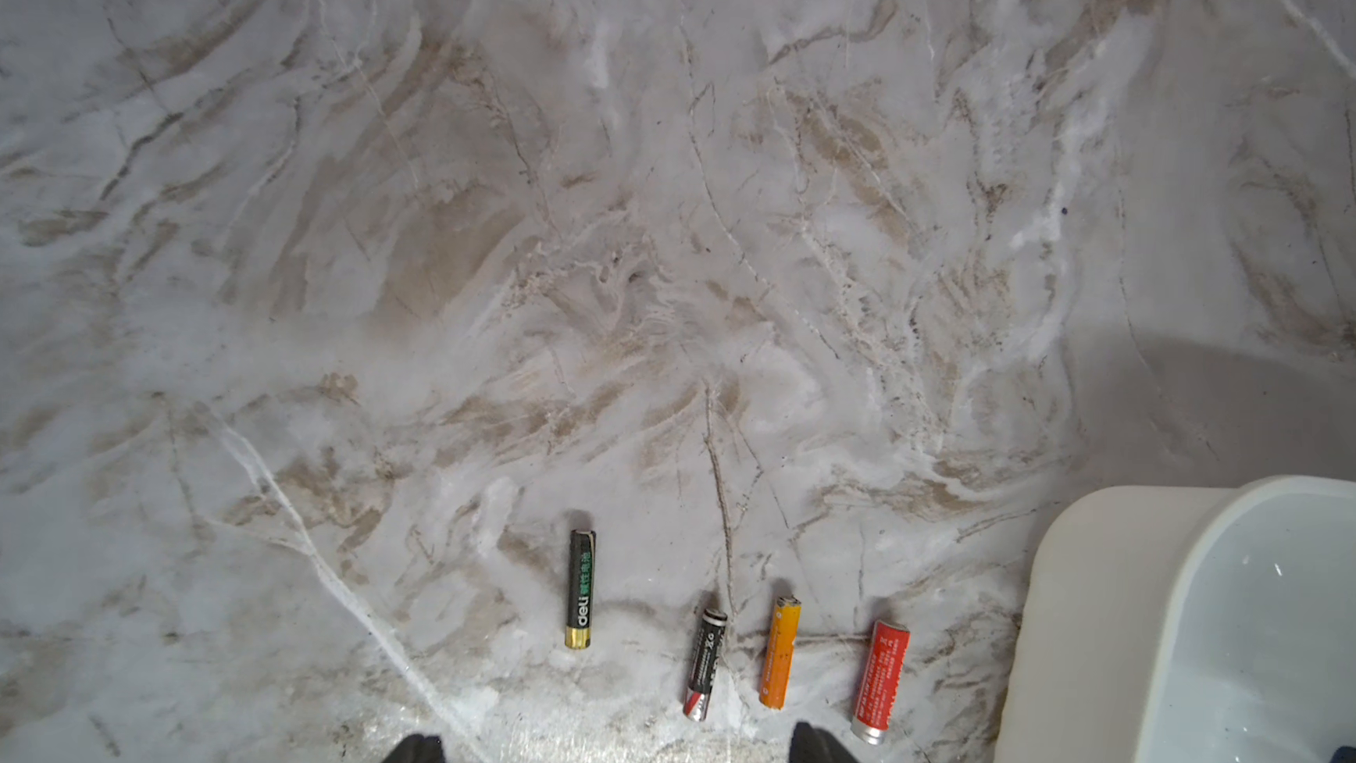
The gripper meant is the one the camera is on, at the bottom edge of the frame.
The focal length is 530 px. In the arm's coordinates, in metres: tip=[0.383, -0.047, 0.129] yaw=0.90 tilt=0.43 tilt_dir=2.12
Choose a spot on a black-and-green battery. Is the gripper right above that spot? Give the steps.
Black-and-green battery: at (583, 540)
Spot straight below the gripper: (574, 579)
Gap right in the picture ≈ 0.004 m
Gap up in the picture ≈ 0.015 m
Picture right, in the arm's axes = (cos(yaw), sin(yaw)) = (cos(0.90), sin(0.90)) = (0.622, 0.783)
Picture up, in the arm's axes = (-sin(yaw), cos(yaw)) = (-0.783, 0.622)
Move = gap right · picture right + gap up · picture up = 0.004 · (0.622, 0.783) + 0.015 · (-0.783, 0.622) = (-0.009, 0.012) m
New position = tip + move = (0.383, -0.047) + (-0.009, 0.012) = (0.374, -0.035) m
Length of the move = √((-0.009)² + 0.012²) = 0.015 m
Lined up (within 0.02 m)? 0.015 < 0.02, so yes
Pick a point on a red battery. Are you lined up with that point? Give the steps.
Red battery: at (890, 638)
Spot straight below the gripper: (574, 579)
Gap right in the picture ≈ 0.134 m
Gap up in the picture ≈ -0.029 m
Picture right, in the arm's axes = (cos(yaw), sin(yaw)) = (cos(0.90), sin(0.90)) = (0.622, 0.783)
Picture up, in the arm's axes = (-sin(yaw), cos(yaw)) = (-0.783, 0.622)
Move = gap right · picture right + gap up · picture up = 0.134 · (0.622, 0.783) + (-0.029) · (-0.783, 0.622) = (0.106, 0.087) m
New position = tip + move = (0.383, -0.047) + (0.106, 0.087) = (0.489, 0.040) m
Length of the move = √(0.106² + 0.087²) = 0.137 m
Lined up (within 0.02 m)? 0.137 ≥ 0.02, so no
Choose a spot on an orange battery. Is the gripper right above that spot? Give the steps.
Orange battery: at (786, 608)
Spot straight below the gripper: (574, 579)
Gap right in the picture ≈ 0.088 m
Gap up in the picture ≈ -0.016 m
Picture right, in the arm's axes = (cos(yaw), sin(yaw)) = (cos(0.90), sin(0.90)) = (0.622, 0.783)
Picture up, in the arm's axes = (-sin(yaw), cos(yaw)) = (-0.783, 0.622)
Move = gap right · picture right + gap up · picture up = 0.088 · (0.622, 0.783) + (-0.016) · (-0.783, 0.622) = (0.067, 0.059) m
New position = tip + move = (0.383, -0.047) + (0.067, 0.059) = (0.450, 0.012) m
Length of the move = √(0.067² + 0.059²) = 0.089 m
Lined up (within 0.02 m)? 0.089 ≥ 0.02, so no
